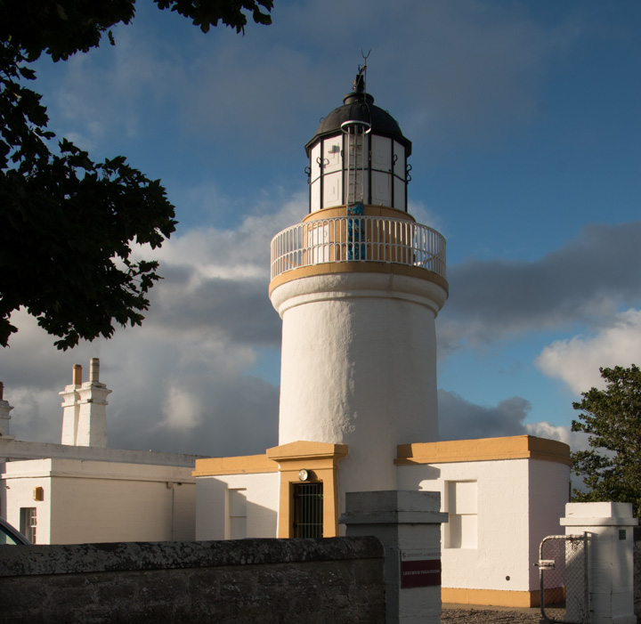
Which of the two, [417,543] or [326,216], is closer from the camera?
[417,543]

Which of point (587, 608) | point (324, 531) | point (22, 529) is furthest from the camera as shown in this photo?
point (22, 529)

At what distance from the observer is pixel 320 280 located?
57.6ft

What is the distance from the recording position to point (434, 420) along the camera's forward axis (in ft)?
59.2

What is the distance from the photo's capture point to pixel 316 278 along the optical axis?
17594 millimetres

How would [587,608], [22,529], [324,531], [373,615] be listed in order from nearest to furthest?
[373,615]
[587,608]
[324,531]
[22,529]

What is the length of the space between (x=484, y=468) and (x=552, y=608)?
2.59 meters

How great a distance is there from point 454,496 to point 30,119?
11.2 metres

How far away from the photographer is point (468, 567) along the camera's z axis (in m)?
15.4

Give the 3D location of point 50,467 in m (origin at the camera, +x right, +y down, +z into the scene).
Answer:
(-6.41, 3.70, 20.11)

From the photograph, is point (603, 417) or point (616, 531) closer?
point (616, 531)

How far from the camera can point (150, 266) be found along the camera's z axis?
27.3 ft

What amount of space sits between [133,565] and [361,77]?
49.2ft

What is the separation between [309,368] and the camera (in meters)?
17.6

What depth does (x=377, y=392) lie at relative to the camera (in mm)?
17078

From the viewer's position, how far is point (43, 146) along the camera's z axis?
7.38 metres

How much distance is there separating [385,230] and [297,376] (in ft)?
11.7

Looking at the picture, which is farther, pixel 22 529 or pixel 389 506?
pixel 22 529

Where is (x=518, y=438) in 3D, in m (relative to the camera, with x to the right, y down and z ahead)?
(3.51, 2.24, 15.00)

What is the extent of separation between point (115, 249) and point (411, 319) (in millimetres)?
11038

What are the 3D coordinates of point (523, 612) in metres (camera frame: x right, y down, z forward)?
(3.33, 4.95, 13.93)

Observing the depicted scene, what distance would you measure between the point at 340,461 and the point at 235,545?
30.4 ft

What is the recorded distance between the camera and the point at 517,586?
14.7m
